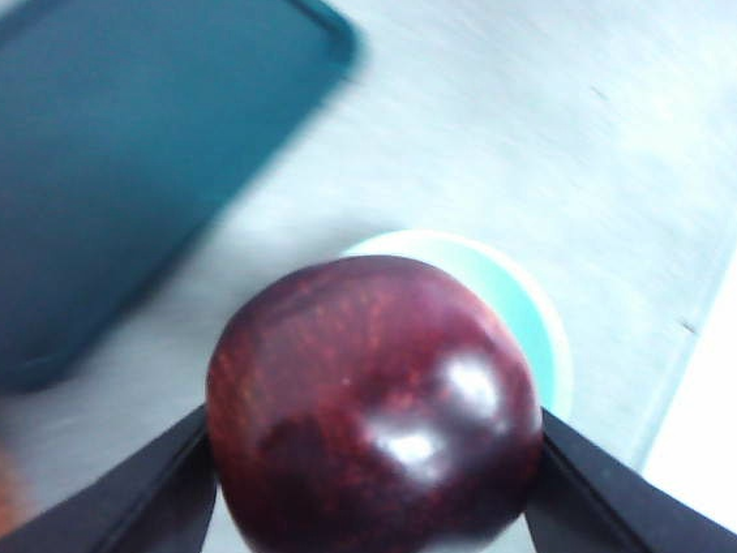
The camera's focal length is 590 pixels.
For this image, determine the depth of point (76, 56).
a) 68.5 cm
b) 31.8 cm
b
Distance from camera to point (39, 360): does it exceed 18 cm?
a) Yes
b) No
a
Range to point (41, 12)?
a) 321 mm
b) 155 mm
a
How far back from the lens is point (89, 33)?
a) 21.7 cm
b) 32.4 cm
b
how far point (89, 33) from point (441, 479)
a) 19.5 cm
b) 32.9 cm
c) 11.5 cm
b
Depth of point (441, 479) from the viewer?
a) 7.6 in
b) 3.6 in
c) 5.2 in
b
